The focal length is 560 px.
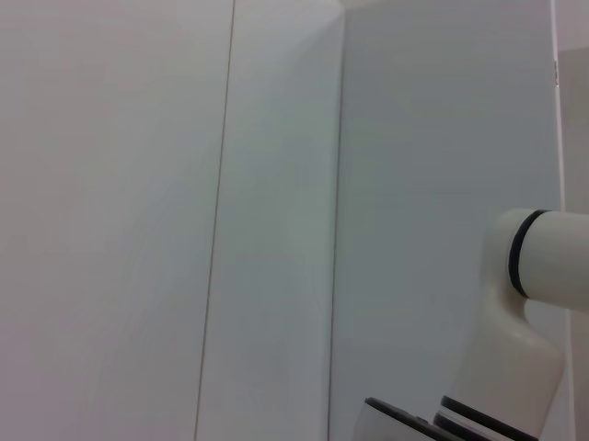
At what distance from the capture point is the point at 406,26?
1.081 meters

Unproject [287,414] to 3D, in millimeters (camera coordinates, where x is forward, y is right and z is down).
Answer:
(854, -1, 291)

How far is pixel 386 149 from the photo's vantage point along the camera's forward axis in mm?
1036

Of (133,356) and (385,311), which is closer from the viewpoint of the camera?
(133,356)

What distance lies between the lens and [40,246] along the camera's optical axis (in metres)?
0.474

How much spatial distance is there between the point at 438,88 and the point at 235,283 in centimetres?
54.5

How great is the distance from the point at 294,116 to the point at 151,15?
1.150ft

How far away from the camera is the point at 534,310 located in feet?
2.830

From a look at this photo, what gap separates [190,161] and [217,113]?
0.301 feet

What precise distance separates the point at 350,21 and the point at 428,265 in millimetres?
535

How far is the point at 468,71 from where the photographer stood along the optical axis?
99.9 centimetres

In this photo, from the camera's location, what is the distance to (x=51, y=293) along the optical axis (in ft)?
1.579

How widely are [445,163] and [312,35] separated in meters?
0.330

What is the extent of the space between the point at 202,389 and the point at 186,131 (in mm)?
306

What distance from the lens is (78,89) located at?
51.9 cm

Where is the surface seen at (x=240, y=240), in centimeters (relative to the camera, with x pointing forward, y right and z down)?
(75.8, -6.5, 2.3)

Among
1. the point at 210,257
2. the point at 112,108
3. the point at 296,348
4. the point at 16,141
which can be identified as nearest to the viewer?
the point at 16,141

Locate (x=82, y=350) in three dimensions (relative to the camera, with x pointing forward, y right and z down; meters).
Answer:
(0.509, -0.185, 0.115)

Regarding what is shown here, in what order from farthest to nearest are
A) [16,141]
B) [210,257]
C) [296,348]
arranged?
1. [296,348]
2. [210,257]
3. [16,141]

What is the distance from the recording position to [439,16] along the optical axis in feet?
3.453

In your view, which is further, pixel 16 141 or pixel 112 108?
pixel 112 108

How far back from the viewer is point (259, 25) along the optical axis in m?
0.837

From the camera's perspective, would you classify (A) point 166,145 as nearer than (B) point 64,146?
No
